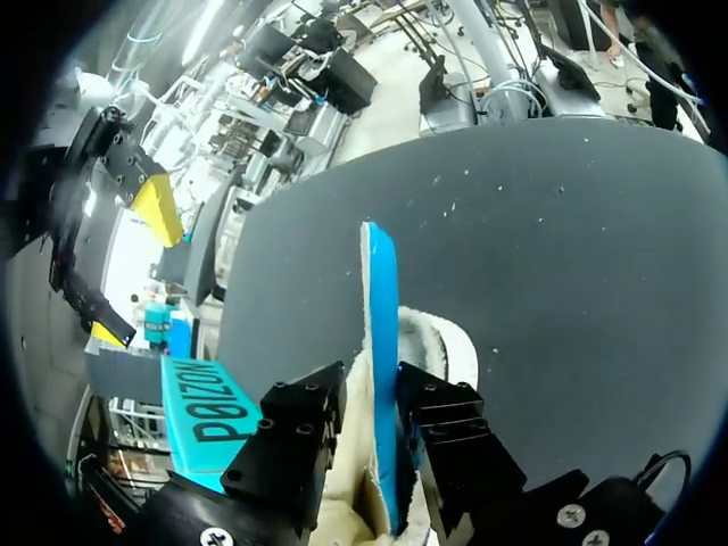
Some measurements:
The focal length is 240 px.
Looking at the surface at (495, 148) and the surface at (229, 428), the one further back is the surface at (229, 428).
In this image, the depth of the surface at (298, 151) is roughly 198.3 centimeters.
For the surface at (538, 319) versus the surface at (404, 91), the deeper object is the surface at (404, 91).
